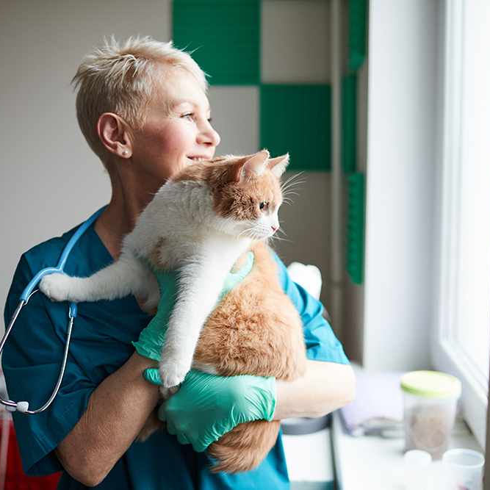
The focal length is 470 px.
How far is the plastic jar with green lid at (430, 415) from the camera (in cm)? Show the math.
Edges: (432, 370), (433, 459)
Real size ≈ 27.0 cm
Size in the image = √((433 − 432)² + (459 − 370)²) = 89 px
Distance from the camera = focal length × real size / size in the image = 470 × 27.0 / 89 = 142.6 cm
